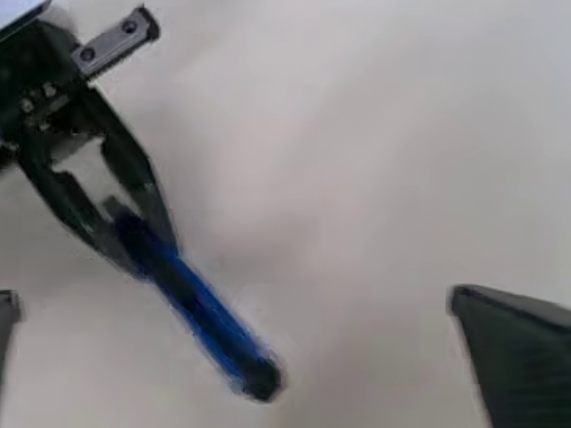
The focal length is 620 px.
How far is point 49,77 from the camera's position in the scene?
0.670 ft

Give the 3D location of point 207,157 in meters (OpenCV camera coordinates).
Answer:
(-0.035, -0.025, 0.277)

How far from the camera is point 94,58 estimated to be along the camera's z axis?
0.701ft

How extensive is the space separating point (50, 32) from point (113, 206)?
6.5cm

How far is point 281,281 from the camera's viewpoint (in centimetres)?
23.8

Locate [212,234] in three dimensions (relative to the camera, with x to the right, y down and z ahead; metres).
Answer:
(-0.031, 0.009, 0.255)

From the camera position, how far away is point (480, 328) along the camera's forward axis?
97 millimetres

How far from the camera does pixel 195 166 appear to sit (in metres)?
0.275

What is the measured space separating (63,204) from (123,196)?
0.055 meters

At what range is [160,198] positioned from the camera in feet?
0.705

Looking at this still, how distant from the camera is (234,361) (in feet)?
0.578

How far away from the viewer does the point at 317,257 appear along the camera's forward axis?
9.57 inches

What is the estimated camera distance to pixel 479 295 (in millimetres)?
99

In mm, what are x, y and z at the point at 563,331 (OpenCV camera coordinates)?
(33, 14, 76)
